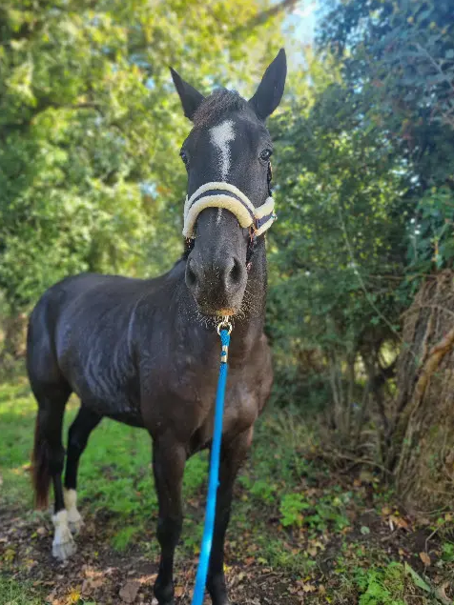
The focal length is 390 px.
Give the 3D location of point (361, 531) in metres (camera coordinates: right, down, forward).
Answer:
(0.94, 1.61, 2.72)

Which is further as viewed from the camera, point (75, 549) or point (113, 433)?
point (113, 433)

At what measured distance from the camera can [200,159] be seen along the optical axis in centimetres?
154

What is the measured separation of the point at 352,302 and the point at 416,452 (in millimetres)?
1382

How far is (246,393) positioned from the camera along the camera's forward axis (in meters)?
1.91

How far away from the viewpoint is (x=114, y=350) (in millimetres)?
2317

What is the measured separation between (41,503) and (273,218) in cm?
306

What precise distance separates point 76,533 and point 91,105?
9940 millimetres

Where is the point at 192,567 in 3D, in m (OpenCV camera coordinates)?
(-0.23, 1.74, 2.53)

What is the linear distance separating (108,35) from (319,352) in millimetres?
8485

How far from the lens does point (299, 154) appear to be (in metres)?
3.70

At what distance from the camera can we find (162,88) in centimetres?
824

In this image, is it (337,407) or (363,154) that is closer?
(363,154)

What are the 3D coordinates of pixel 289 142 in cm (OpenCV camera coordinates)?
(60, -155, 375)

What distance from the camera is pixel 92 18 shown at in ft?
27.8

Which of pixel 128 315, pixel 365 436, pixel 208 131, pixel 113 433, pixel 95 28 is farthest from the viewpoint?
pixel 95 28

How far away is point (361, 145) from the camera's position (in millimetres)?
3448

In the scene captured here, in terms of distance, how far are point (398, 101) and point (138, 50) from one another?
8.76 meters

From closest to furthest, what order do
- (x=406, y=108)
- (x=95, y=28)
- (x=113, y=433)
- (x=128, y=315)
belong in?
(x=128, y=315) < (x=406, y=108) < (x=113, y=433) < (x=95, y=28)

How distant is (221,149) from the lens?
1504mm

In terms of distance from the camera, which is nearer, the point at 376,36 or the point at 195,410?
the point at 195,410

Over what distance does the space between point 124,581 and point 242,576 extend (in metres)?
0.74

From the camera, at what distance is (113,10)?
27.9 feet
